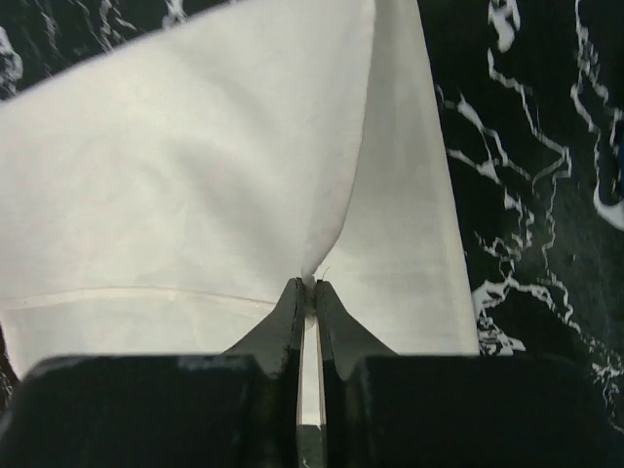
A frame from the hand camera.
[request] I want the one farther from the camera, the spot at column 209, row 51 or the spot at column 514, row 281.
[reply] The spot at column 209, row 51
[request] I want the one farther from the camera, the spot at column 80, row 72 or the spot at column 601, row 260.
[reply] The spot at column 80, row 72
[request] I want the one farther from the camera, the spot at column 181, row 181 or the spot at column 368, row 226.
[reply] The spot at column 181, row 181
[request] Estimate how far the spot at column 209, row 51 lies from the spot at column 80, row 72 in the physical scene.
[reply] Around 13.0 cm
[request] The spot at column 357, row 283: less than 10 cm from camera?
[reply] No
